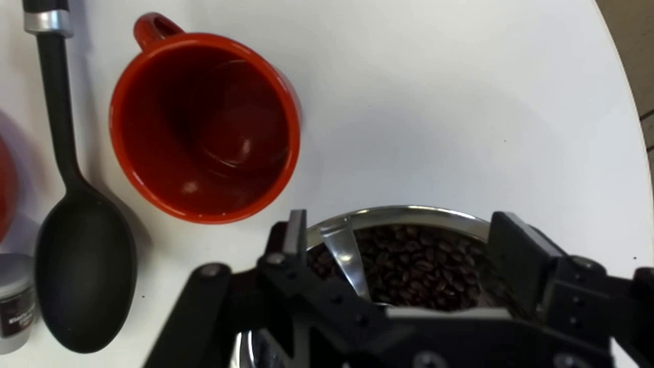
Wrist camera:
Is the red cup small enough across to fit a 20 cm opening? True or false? True
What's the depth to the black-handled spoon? ~26 cm
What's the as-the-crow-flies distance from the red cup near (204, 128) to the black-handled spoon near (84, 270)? ~13 cm
